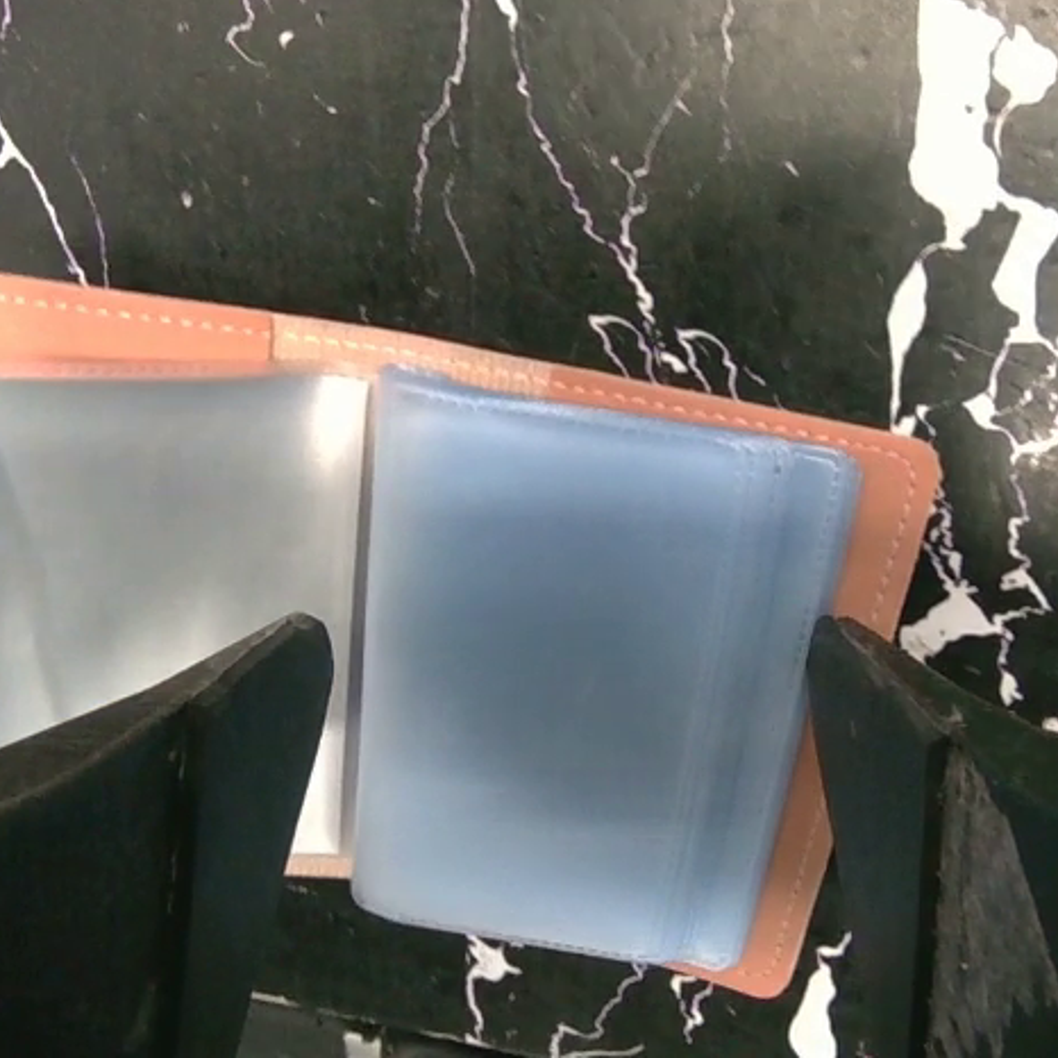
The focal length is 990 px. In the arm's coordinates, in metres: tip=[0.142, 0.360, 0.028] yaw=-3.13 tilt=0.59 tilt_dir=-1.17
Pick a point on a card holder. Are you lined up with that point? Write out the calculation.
Card holder: at (607, 548)
Spot straight below the gripper: (565, 632)
Error right in the image ≈ 0.007 m
Error up in the image ≈ 0.015 m
Image right, in the arm's axes = (cos(yaw), sin(yaw)) = (cos(-3.13), sin(-3.13)) = (-1.000, -0.012)
Image up, in the arm's axes = (-sin(yaw), cos(yaw)) = (0.012, -1.000)
Move = error right · image right + error up · image up = 0.007 · (-1.000, -0.012) + 0.015 · (0.012, -1.000) = (-0.007, -0.015) m
New position = tip + move = (0.142, 0.360) + (-0.007, -0.015) = (0.135, 0.345) m
Distance to move = √((-0.007)² + (-0.015)²) = 0.017 m
Lined up (within 0.02 m)? 0.017 < 0.02, so yes
